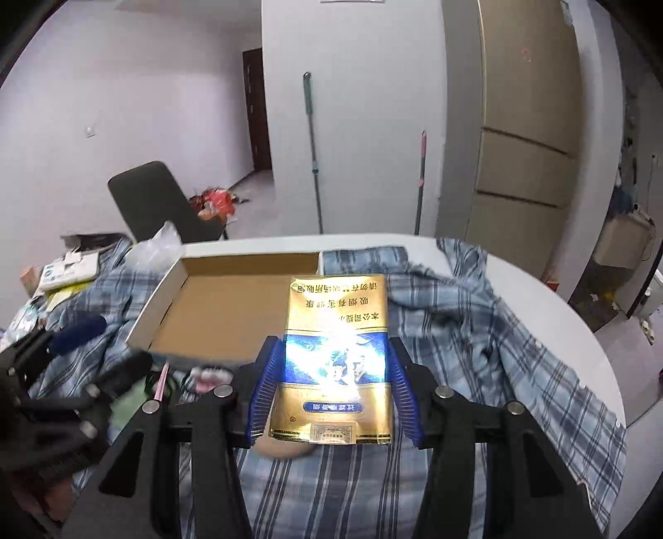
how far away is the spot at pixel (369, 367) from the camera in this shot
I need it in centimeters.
10.6 cm.
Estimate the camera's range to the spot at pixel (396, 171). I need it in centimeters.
125.4 cm.
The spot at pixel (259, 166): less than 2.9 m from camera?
No.
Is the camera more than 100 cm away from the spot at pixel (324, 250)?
No.
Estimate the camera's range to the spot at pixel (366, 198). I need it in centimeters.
136.6 cm.
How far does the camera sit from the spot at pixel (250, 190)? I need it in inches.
124.9 in.
